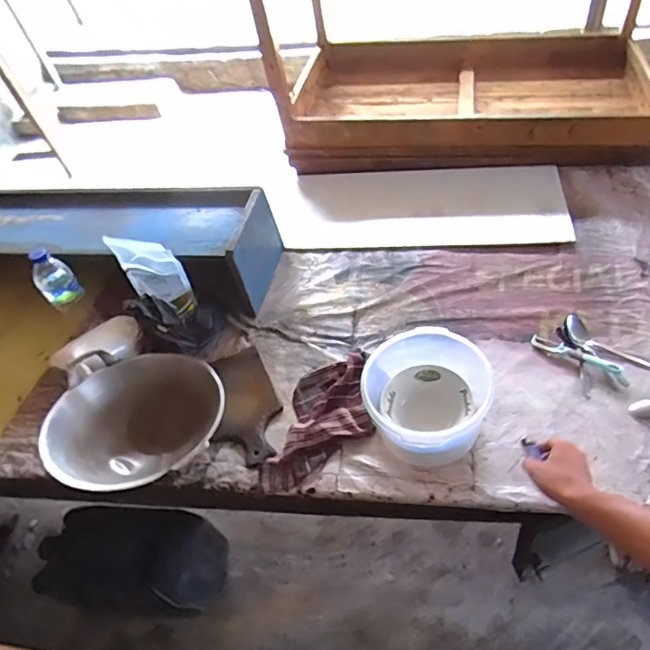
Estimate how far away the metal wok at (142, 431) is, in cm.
85.7
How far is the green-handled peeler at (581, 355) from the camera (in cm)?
95.4
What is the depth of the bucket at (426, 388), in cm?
84.6
